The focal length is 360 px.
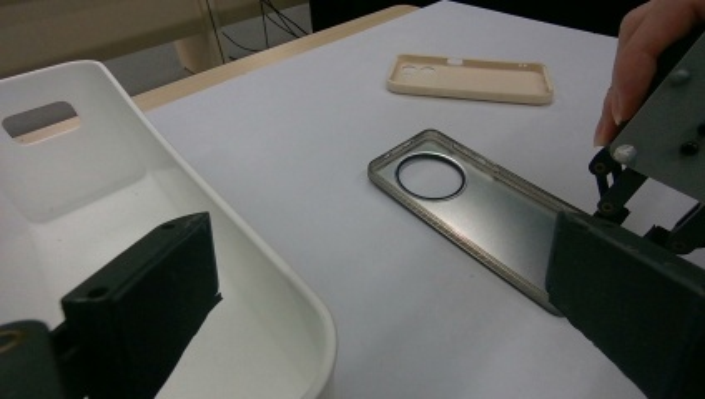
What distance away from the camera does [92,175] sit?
0.902ft

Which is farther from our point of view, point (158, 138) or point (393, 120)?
point (393, 120)

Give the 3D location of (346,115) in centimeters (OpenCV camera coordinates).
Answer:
(-0.6, -8.5, 36.7)

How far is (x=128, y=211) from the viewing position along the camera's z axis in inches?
10.63

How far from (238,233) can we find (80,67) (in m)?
0.199

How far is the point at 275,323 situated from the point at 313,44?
1.560ft

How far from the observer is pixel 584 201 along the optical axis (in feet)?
0.880

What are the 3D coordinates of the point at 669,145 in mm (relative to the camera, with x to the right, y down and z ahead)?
(142, -24, 160)

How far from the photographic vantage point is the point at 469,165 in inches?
11.96

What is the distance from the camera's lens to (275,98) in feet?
1.299

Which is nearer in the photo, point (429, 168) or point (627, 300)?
point (627, 300)

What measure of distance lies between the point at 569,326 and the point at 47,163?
356mm

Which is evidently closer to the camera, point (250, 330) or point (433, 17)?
point (250, 330)

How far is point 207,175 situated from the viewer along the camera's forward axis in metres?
0.304

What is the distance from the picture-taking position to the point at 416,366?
0.607 ft

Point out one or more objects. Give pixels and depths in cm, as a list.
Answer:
- beige phone case [469, 78]: 40.5 cm

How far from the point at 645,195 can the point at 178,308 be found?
0.326 meters

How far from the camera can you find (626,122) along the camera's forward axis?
165mm
